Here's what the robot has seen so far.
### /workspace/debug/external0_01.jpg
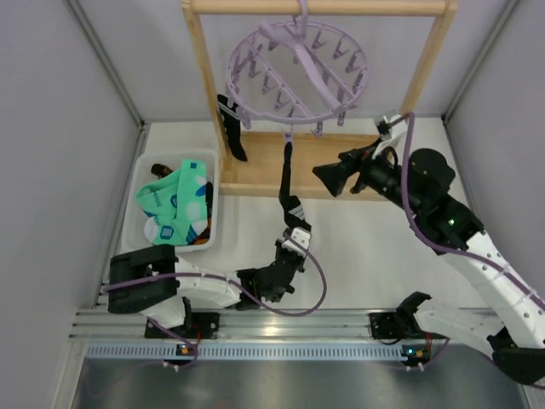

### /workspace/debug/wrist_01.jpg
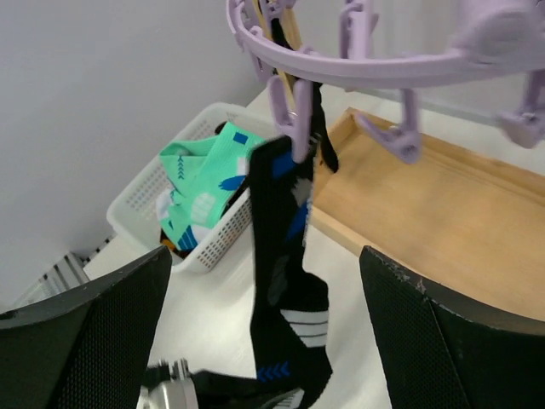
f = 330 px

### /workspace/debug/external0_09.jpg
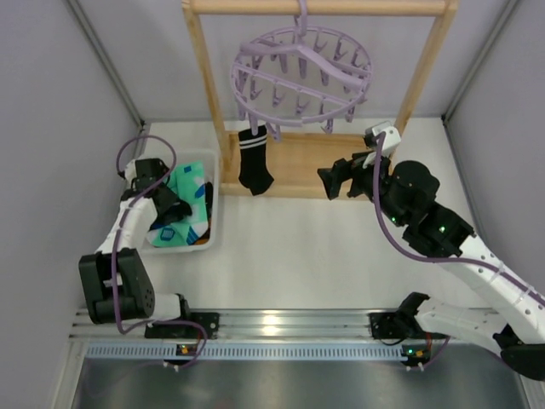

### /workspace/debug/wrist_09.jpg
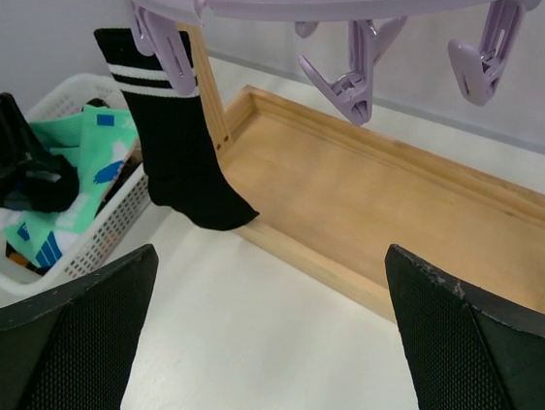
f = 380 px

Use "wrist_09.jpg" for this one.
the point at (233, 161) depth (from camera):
64 centimeters
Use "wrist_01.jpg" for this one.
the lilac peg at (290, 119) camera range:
24 centimeters
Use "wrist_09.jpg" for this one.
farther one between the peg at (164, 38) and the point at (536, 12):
The point at (536, 12)
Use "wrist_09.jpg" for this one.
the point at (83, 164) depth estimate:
55 centimeters
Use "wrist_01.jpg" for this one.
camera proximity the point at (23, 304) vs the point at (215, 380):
The point at (215, 380)
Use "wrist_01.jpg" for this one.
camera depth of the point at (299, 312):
34 centimeters
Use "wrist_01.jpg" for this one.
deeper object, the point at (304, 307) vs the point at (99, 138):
The point at (99, 138)
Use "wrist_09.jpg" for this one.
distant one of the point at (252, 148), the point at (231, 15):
The point at (252, 148)
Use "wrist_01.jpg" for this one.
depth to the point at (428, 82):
14 centimeters
